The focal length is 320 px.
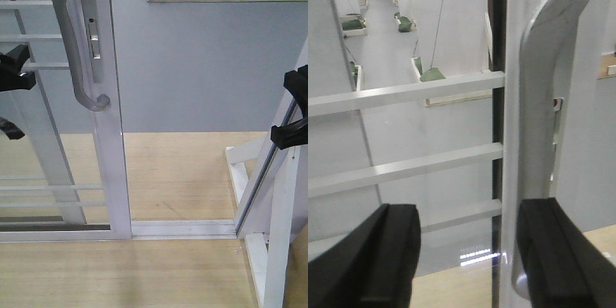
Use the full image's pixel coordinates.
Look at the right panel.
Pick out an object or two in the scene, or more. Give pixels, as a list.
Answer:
- handle (540, 128)

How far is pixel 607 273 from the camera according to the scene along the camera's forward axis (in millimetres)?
77

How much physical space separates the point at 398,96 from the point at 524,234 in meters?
0.202

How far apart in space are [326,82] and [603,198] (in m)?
1.210

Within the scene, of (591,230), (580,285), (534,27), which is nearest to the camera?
(580,285)

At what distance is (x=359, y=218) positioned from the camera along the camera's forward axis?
0.270 m

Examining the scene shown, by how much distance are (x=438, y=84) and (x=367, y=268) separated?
0.677 feet

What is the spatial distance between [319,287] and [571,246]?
0.208 ft

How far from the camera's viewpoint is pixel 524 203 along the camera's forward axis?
4.37 inches

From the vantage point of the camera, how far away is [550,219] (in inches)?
3.95

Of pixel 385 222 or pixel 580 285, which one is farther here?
pixel 385 222

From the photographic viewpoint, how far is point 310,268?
8.0 cm

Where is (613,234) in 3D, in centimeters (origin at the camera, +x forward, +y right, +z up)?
(109.3, 51.6, -27.3)

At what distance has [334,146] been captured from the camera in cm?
28.5

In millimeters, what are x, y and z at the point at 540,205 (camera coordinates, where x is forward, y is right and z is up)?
(108, 26, -17)

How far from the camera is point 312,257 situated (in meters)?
0.302

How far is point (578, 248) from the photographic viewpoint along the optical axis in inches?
3.45

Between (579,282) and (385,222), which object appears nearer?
(579,282)
